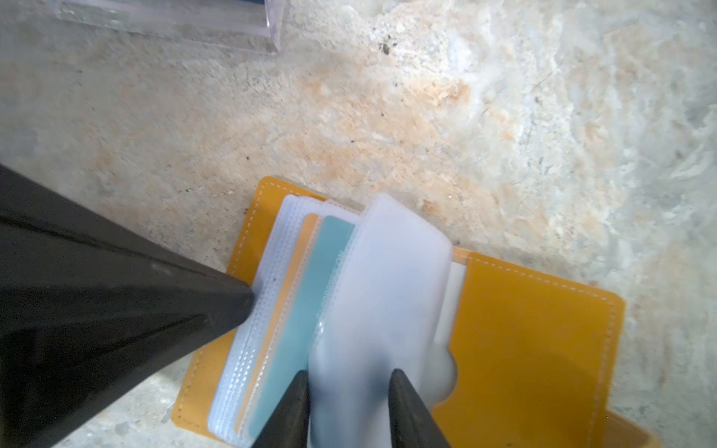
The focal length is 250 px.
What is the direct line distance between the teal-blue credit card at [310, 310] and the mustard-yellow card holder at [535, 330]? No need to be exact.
4 inches
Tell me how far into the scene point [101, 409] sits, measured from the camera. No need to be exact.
3 inches
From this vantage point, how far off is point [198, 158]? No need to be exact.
5 inches
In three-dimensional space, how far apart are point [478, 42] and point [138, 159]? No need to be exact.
7 inches
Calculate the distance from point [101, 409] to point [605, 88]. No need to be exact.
10 inches
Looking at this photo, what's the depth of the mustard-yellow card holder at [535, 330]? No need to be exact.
4 inches
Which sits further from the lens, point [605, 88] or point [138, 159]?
point [605, 88]
